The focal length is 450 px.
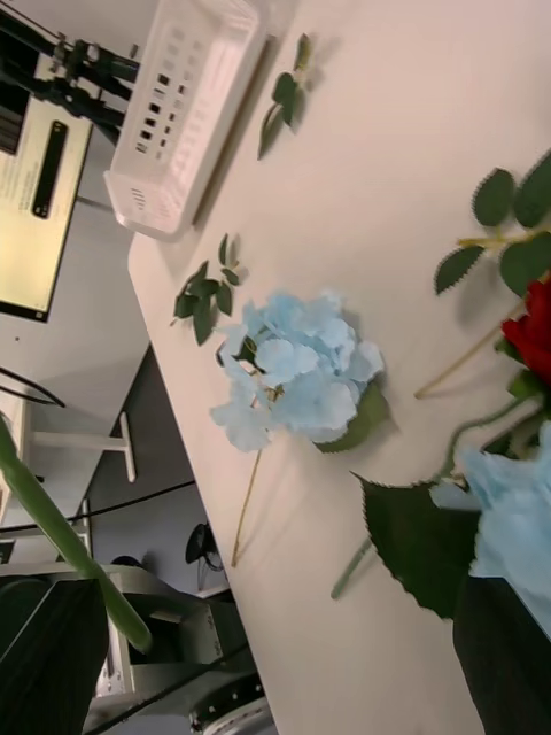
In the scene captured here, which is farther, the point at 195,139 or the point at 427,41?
the point at 195,139

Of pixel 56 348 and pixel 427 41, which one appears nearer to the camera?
pixel 427 41

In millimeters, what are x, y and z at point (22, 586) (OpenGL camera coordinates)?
(-259, -228, -468)

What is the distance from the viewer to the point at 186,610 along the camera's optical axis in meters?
0.636

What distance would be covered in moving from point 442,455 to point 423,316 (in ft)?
0.345

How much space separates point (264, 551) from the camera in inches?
18.23

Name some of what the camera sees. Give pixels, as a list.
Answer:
- stem (69,540)

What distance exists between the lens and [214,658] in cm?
59.6

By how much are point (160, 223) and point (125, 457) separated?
9.026ft

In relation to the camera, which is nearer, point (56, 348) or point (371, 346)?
point (371, 346)

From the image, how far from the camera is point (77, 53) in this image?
39.49 inches

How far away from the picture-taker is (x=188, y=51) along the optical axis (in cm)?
79.8

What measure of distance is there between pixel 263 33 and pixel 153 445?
250.8cm

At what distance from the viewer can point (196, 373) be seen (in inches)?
26.25

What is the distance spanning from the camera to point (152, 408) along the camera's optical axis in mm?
2937

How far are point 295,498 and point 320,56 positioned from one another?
1.636 feet

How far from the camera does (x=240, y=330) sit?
40.9 centimetres

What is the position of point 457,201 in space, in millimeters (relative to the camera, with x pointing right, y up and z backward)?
(140, 125, -334)
